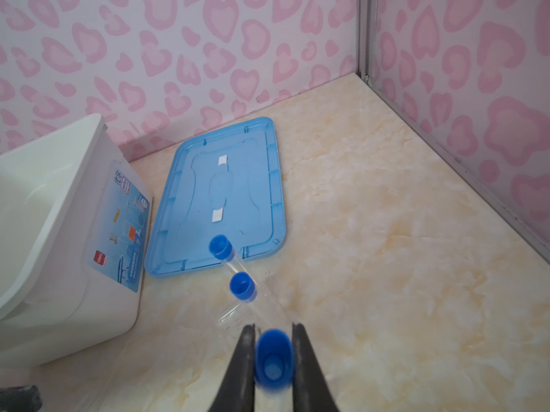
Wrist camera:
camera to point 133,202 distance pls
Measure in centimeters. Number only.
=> 41.0
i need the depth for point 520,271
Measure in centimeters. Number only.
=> 25.7
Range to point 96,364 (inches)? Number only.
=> 12.6
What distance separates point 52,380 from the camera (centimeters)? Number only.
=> 32.3
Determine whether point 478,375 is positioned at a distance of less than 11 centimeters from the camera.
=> no
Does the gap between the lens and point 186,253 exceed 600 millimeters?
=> no
